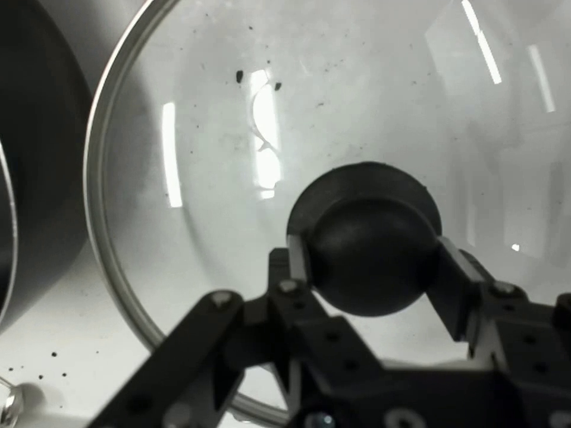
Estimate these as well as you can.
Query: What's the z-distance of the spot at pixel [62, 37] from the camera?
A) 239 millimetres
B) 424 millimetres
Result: A)
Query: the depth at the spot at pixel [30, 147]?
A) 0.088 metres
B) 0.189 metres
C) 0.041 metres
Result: B)
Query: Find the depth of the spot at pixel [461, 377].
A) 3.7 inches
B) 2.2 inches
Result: A)
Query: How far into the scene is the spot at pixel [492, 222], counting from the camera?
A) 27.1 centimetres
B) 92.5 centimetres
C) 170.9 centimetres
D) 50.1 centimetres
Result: A)
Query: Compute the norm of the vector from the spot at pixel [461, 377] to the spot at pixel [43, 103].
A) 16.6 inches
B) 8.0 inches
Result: B)
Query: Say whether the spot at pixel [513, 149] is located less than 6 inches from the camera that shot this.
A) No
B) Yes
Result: A)
